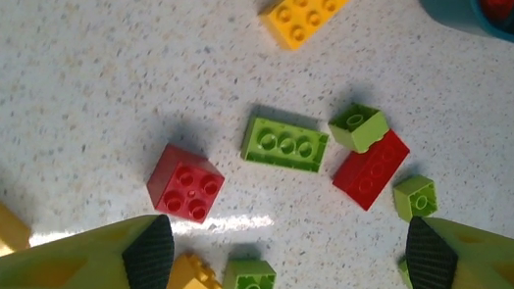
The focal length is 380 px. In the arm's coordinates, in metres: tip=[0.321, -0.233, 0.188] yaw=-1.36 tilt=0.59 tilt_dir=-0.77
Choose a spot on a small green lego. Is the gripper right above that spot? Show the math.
Small green lego: pixel (250, 277)
Going straight down, the gripper lands at: (158, 111)
Offset right in the picture: about 0.056 m
Offset up in the picture: about -0.126 m
Picture right, in the arm's axes = (cos(yaw), sin(yaw)) = (cos(-1.36), sin(-1.36)) = (0.209, -0.978)
Picture up, in the arm's axes = (-sin(yaw), cos(yaw)) = (0.978, 0.209)
Move = offset right * picture right + offset up * picture up = 0.056 * (0.209, -0.978) + (-0.126) * (0.978, 0.209) = (-0.112, -0.081) m
Goal = tip + move = (0.321, -0.233) + (-0.112, -0.081) = (0.209, -0.314) m
Length of the move = sqrt((-0.112)^2 + (-0.081)^2) = 0.138 m
Lined up (within 0.02 m)? 0.138 >= 0.02, so no
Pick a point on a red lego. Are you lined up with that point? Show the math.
Red lego: pixel (184, 183)
Going straight down, the gripper lands at: (158, 111)
Offset right in the picture: about 0.007 m
Offset up in the picture: about -0.036 m
Picture right, in the arm's axes = (cos(yaw), sin(yaw)) = (cos(-1.36), sin(-1.36)) = (0.209, -0.978)
Picture up, in the arm's axes = (-sin(yaw), cos(yaw)) = (0.978, 0.209)
Move = offset right * picture right + offset up * picture up = 0.007 * (0.209, -0.978) + (-0.036) * (0.978, 0.209) = (-0.034, -0.014) m
Goal = tip + move = (0.321, -0.233) + (-0.034, -0.014) = (0.287, -0.247) m
Length of the move = sqrt((-0.034)^2 + (-0.014)^2) = 0.037 m
Lined up (within 0.02 m)? 0.037 >= 0.02, so no
